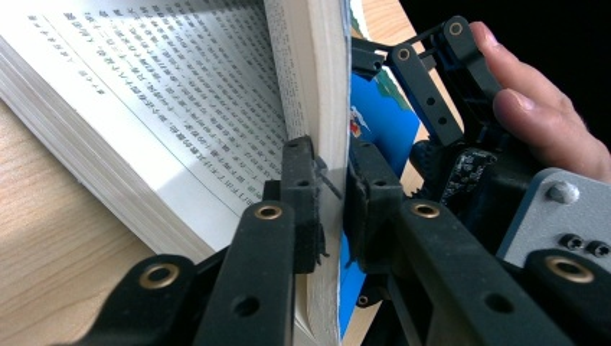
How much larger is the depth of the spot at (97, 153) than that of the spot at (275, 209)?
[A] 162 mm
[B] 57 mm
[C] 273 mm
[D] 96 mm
B
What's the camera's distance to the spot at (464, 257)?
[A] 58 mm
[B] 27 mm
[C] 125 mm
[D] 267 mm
A
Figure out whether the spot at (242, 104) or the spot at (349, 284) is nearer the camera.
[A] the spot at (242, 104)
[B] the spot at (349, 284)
B
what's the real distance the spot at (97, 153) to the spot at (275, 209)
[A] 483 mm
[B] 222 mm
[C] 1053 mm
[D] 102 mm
D
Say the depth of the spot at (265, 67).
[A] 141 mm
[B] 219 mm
B
